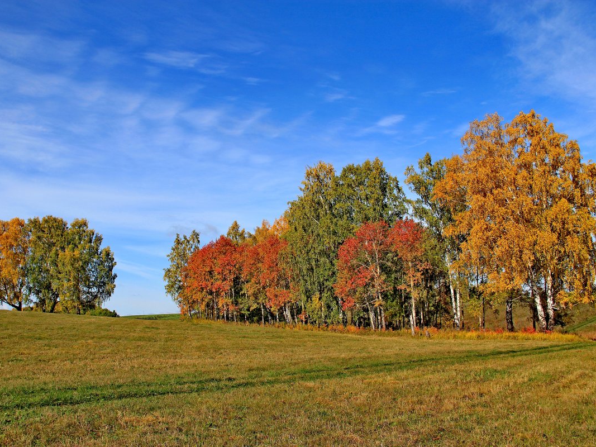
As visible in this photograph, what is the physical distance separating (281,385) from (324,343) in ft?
72.0

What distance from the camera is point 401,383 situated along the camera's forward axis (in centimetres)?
1497

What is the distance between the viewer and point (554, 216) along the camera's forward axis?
118ft

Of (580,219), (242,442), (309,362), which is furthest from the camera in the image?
(580,219)

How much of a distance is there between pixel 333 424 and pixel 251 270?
59.6 m

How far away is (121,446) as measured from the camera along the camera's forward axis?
8.22 metres

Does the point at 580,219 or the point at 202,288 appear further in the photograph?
the point at 202,288

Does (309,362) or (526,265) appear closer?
(309,362)

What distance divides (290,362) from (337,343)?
14413mm

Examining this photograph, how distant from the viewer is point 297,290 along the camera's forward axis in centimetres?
6092

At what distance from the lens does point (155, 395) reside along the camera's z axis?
1388 centimetres

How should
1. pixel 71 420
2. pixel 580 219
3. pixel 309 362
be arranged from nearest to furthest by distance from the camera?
pixel 71 420 < pixel 309 362 < pixel 580 219

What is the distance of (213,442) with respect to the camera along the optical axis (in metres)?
8.39

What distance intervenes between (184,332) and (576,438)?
140 ft

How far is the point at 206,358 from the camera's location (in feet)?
83.2

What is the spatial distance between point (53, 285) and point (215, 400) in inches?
3053

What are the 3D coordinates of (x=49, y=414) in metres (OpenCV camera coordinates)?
(-6.65, 5.12, 10.72)

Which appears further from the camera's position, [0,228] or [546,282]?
[0,228]

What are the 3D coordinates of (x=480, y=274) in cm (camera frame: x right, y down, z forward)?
(1912, 539, 4317)

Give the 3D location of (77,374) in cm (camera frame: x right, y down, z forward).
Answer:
(-1025, 704, 1869)

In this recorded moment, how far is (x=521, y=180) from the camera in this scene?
126 feet

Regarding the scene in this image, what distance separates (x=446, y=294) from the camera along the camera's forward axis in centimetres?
5680

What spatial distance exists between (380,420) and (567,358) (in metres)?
16.0
